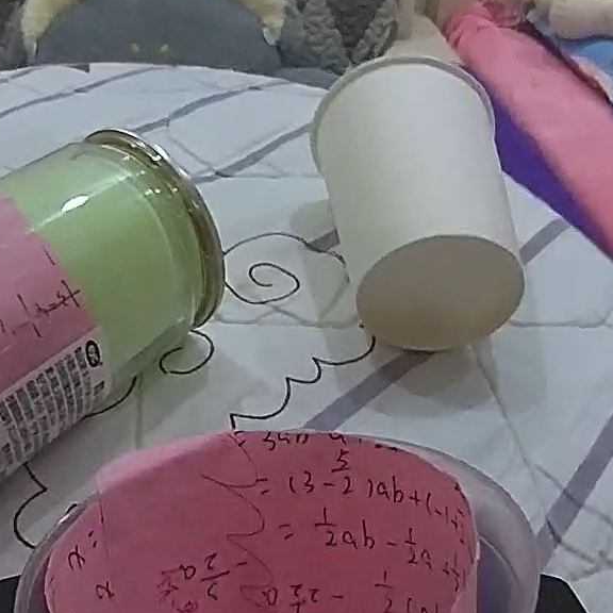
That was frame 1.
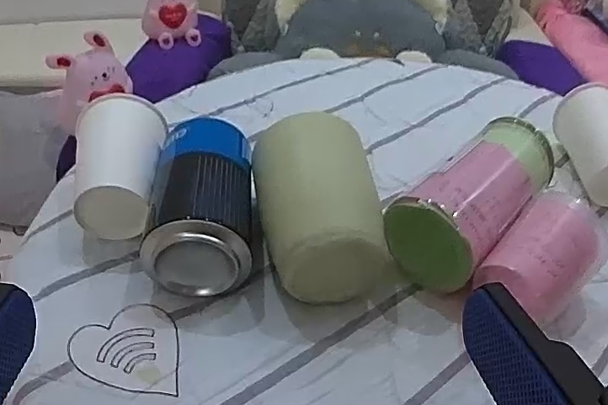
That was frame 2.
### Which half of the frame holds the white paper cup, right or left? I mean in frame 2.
left

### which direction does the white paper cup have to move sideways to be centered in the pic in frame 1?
left

